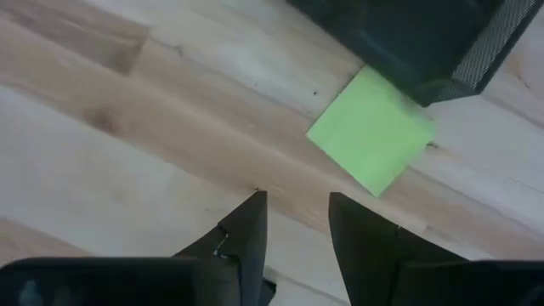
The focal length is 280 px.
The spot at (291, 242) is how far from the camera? roughly 22.0 centimeters
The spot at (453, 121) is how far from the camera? roughly 22.2 centimeters
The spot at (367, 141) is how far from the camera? roughly 21.7 centimeters
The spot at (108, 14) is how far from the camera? roughly 19.5 centimeters
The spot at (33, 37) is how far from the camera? roughly 19.3 centimeters
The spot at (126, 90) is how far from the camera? roughly 20.1 centimeters
